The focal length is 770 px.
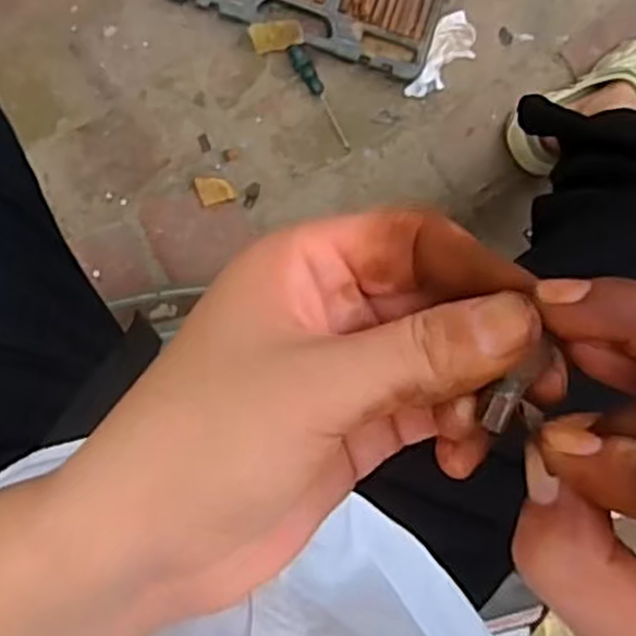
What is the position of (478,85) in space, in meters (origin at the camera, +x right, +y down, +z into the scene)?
(0.206, -0.302, 0.970)

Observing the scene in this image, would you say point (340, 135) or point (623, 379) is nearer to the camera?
point (623, 379)

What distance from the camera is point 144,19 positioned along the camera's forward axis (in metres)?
0.858

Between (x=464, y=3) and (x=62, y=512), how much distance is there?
91.9cm

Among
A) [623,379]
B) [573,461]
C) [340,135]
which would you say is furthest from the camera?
[340,135]

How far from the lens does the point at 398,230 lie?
0.204 m

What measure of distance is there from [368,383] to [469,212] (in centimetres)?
84.6

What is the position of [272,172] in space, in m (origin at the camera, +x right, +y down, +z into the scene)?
(-0.056, -0.182, 0.929)

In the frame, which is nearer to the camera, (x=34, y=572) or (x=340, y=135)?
(x=34, y=572)

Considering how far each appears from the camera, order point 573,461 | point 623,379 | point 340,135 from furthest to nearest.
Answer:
point 340,135 → point 623,379 → point 573,461

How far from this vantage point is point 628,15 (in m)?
0.999

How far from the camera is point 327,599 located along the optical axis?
375 mm

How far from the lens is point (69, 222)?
87.6cm

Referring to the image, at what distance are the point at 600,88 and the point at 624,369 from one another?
842 millimetres

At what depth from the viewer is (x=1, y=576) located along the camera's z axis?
193 mm

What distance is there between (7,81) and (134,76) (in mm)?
144

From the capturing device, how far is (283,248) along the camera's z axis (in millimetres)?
201

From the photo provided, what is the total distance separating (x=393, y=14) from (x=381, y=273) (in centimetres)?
78.0

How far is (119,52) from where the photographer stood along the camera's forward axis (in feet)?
2.813

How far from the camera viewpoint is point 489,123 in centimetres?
97.6

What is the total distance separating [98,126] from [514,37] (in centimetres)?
54.2

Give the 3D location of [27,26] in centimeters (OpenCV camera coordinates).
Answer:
(-33.4, -33.5, 82.9)
